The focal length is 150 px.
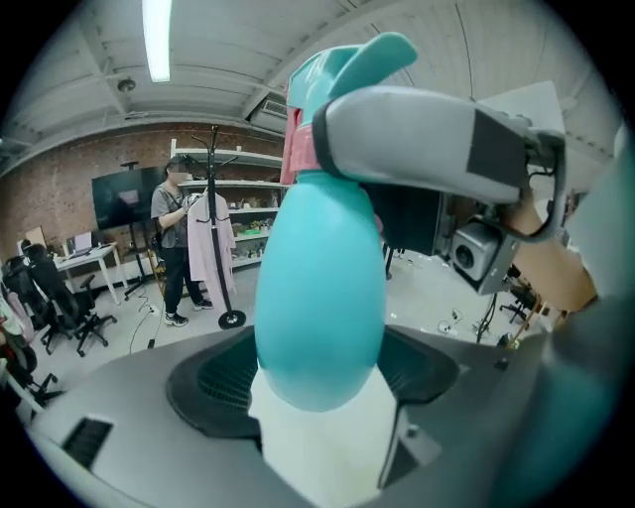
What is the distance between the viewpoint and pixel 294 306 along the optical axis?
0.057 m

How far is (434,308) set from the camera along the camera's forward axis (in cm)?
179.6

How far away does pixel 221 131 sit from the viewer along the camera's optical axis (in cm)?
199.2

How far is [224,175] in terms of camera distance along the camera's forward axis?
2306 mm

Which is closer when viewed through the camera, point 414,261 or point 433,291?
point 433,291

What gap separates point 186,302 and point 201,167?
7.186ft

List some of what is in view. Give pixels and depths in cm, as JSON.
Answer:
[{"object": "bottle", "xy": [322, 288], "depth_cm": 5.4}]

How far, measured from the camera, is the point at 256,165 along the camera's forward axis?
8.557 feet

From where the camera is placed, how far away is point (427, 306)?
184.8 cm

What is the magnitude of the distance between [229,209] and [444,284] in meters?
4.082

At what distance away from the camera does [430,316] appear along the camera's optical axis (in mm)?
1644

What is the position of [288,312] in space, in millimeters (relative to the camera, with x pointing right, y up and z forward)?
(-11, -24, 58)

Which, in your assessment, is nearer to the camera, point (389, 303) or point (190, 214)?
point (190, 214)

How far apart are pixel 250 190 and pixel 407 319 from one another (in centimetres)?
334.7

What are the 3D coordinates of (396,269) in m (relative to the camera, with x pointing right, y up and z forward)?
(1.744, -0.334, 3.035)

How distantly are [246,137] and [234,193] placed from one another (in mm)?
1170

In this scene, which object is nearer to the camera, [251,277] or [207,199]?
[207,199]

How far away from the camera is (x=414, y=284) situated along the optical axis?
2.440 meters
